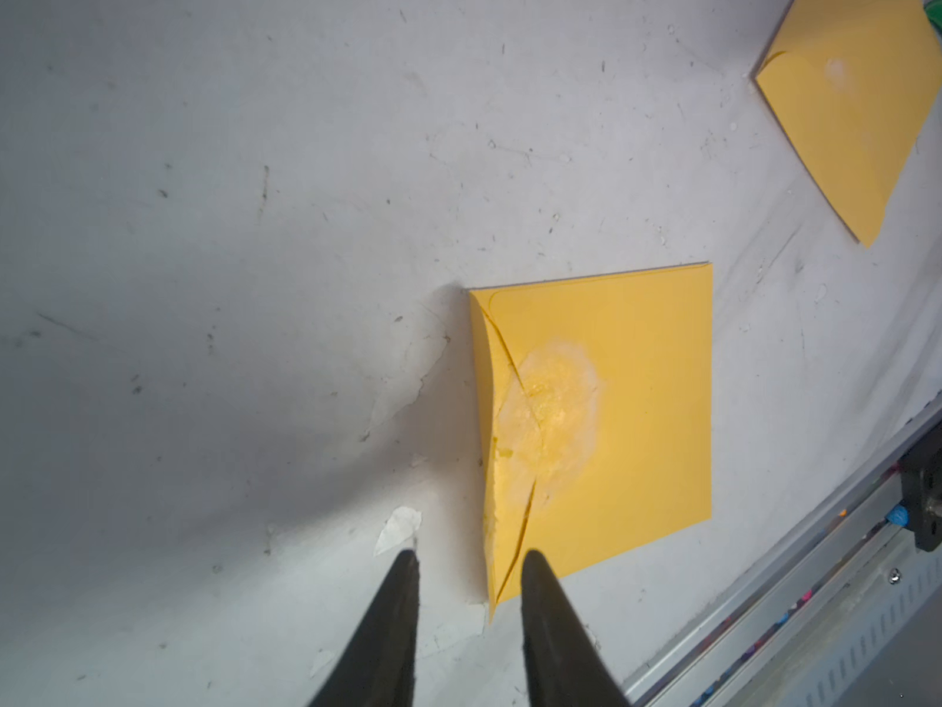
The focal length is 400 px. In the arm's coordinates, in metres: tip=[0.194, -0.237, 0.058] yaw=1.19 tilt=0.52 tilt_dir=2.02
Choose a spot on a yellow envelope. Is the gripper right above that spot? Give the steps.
Yellow envelope: at (855, 67)
Going straight down, the gripper lands at: (430, 494)
Offset right in the picture: about 0.205 m
Offset up in the picture: about 0.163 m
Picture right, in the arm's axes = (cos(yaw), sin(yaw)) = (cos(1.19), sin(1.19)) = (0.372, 0.928)
Picture up, in the arm's axes = (-sin(yaw), cos(yaw)) = (-0.928, 0.372)
Move = offset right * picture right + offset up * picture up = 0.205 * (0.372, 0.928) + 0.163 * (-0.928, 0.372) = (-0.075, 0.251) m
New position = tip + move = (0.194, -0.237) + (-0.075, 0.251) = (0.119, 0.014) m
Distance to move = sqrt((-0.075)^2 + 0.251^2) = 0.262 m
Lined up (within 0.02 m)? 0.262 >= 0.02, so no
